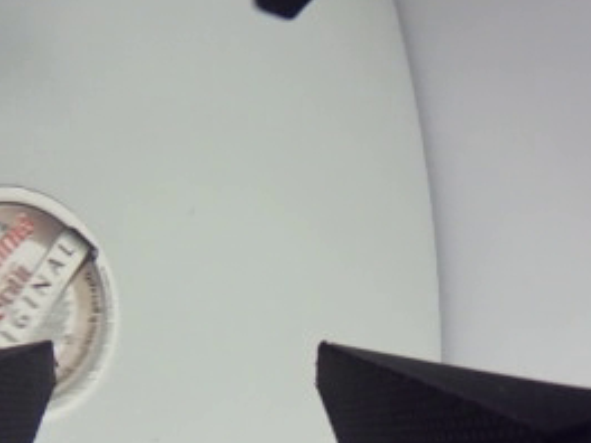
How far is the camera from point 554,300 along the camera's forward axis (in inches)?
22.07

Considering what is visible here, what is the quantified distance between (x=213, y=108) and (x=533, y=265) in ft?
1.48

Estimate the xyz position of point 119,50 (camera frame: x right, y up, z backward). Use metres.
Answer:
(-0.093, 0.094, -0.254)

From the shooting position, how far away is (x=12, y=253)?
19.0cm

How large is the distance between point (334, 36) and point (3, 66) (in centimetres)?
34.9

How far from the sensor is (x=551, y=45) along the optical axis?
1.810 ft

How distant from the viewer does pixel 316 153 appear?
1.356 ft

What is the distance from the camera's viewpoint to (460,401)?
0.07m

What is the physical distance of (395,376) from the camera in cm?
8.6

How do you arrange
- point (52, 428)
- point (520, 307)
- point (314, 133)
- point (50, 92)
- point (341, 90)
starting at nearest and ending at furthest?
point (52, 428) < point (50, 92) < point (314, 133) < point (341, 90) < point (520, 307)

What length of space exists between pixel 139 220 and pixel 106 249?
0.03 m

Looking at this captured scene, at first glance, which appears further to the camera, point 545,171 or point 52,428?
point 545,171

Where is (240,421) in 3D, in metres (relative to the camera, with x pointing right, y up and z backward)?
(-0.030, -0.124, -0.298)

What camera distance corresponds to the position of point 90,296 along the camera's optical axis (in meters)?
0.22

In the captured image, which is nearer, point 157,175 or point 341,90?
point 157,175

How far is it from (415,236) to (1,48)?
48.3 centimetres

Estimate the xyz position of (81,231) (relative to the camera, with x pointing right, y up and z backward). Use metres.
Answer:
(-0.098, -0.005, -0.222)

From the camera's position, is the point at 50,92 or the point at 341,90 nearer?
the point at 50,92

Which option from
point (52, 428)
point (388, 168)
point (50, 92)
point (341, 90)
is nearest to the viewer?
point (52, 428)

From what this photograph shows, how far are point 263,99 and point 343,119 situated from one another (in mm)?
126

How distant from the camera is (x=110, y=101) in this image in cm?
24.5

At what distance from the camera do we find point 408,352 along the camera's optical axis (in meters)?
0.53

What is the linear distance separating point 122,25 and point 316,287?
23.4cm
